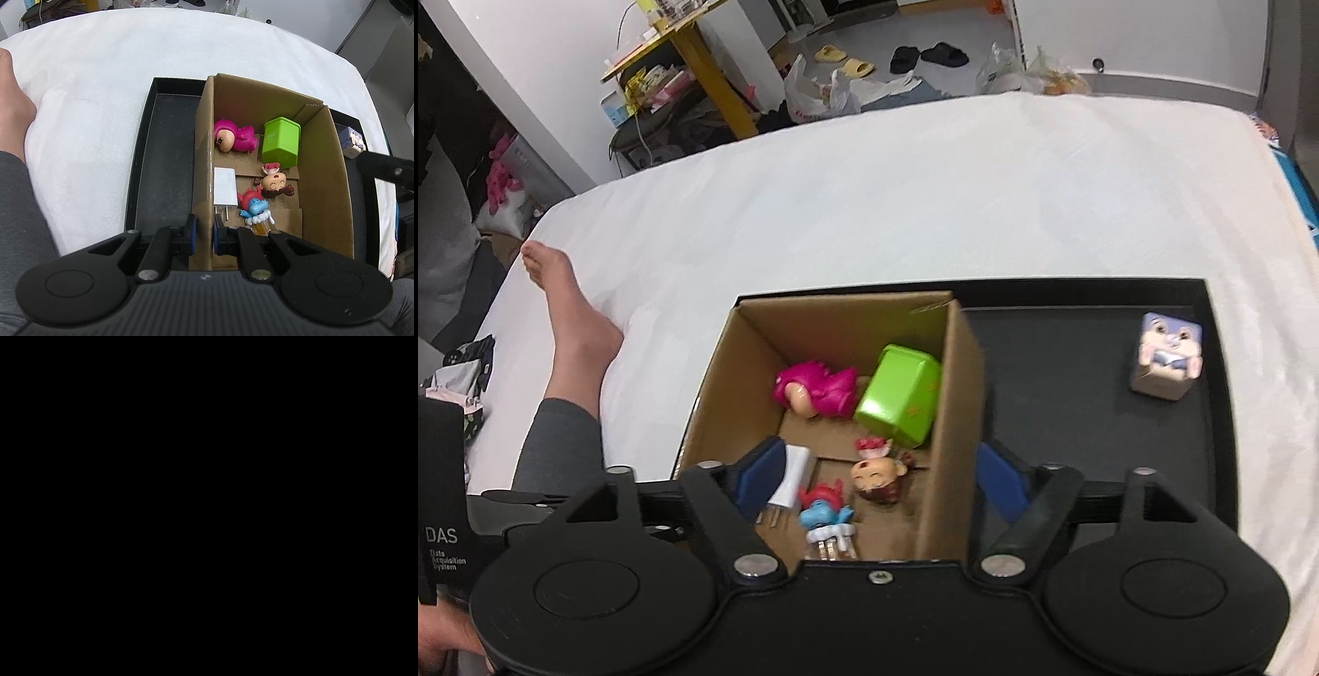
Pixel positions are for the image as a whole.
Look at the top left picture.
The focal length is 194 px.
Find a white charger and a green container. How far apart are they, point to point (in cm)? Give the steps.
White charger: at (224, 187), depth ≈ 21.8 cm
Green container: at (280, 144), depth ≈ 21.9 cm
Difference across the image ≈ 8.6 cm
Depth difference = 21.9 - 21.8 = 0.1 cm
Total distance = √(difference across the image² + depth difference²) = √(8.6² + 0.1²) = 8.6 cm
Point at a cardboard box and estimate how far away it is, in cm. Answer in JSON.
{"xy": [323, 160], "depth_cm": 20.8}
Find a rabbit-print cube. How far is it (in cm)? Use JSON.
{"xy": [353, 140], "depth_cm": 27.0}
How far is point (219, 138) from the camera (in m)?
0.232
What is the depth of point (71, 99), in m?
0.273
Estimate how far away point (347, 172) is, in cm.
29.6
